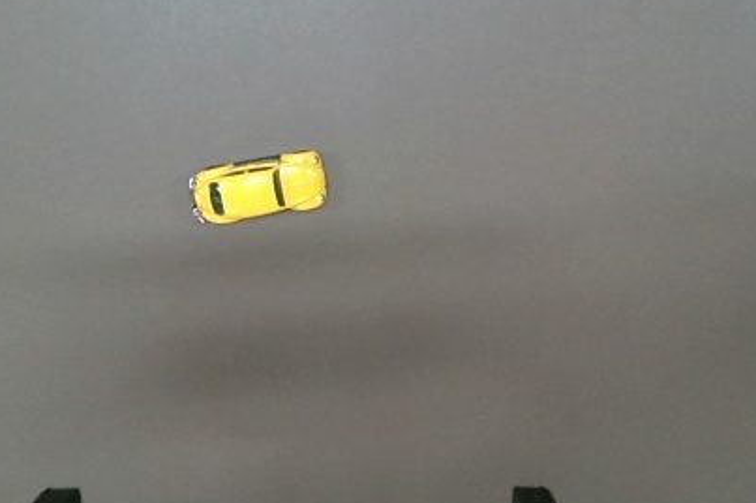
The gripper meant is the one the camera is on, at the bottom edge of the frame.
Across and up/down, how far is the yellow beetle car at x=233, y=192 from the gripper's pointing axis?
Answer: 7.8 cm left, 5.1 cm up
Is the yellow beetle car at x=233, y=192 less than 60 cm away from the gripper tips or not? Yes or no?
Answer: yes
